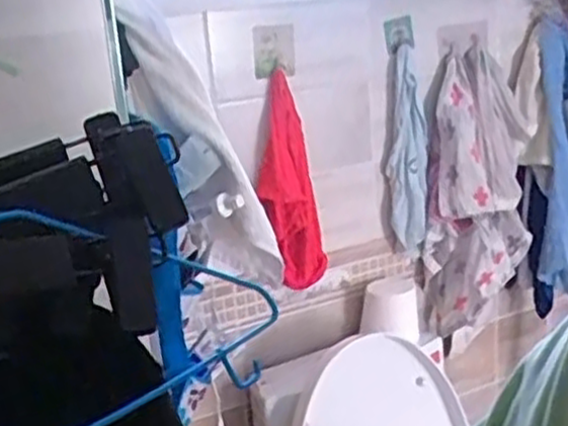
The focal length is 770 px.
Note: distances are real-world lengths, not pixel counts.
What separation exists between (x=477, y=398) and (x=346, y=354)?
22.57 inches

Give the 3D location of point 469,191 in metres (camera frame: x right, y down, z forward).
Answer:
(0.345, -0.040, 1.448)

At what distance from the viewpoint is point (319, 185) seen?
4.589 feet

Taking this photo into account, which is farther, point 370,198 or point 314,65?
point 370,198

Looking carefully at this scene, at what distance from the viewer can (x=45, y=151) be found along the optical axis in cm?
43.2

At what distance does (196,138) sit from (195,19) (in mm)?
316

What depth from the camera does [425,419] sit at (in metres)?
1.44

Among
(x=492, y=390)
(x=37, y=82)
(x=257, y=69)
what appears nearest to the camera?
(x=37, y=82)

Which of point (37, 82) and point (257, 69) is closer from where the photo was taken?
point (37, 82)

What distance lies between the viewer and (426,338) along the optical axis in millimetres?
1531

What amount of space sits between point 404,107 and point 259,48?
31.3 centimetres

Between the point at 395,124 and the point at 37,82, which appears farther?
the point at 395,124

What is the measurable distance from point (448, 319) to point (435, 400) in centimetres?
19.4

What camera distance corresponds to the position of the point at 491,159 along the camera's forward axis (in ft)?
4.87

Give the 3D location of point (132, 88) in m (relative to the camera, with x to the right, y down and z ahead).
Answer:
(-0.189, -0.155, 0.954)

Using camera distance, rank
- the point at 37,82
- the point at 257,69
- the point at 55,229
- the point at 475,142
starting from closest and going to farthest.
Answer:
1. the point at 55,229
2. the point at 37,82
3. the point at 257,69
4. the point at 475,142

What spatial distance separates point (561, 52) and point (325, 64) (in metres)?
0.53

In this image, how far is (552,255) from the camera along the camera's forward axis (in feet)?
5.19

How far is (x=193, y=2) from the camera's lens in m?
1.23

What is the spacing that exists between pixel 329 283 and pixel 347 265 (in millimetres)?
51

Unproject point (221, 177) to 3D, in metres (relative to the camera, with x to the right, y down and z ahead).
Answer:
(-0.080, -0.045, 0.986)

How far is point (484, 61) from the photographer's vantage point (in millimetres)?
1526

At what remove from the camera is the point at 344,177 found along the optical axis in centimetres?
144.7
